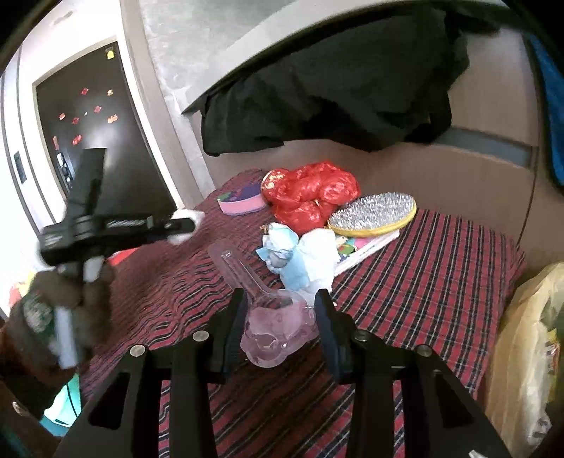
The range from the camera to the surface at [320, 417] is 11.0 cm.
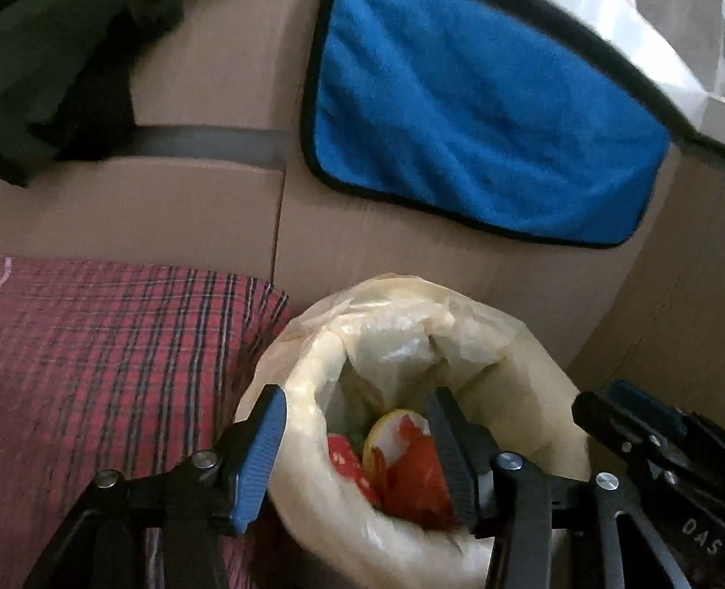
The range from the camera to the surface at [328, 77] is 18.5 cm.
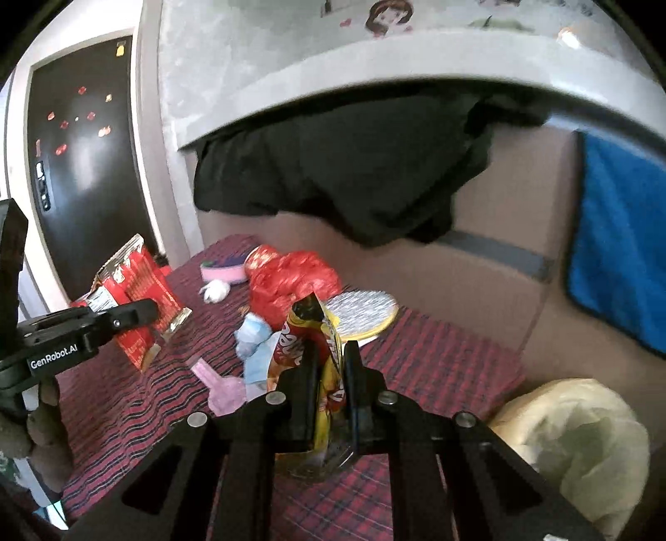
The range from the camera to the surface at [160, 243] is 188.2 cm.
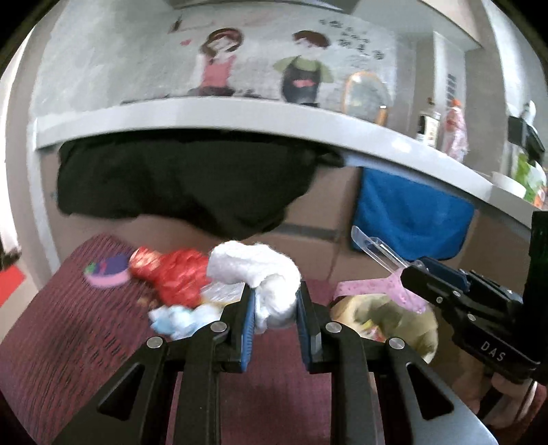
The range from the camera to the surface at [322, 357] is 6.7 cm.
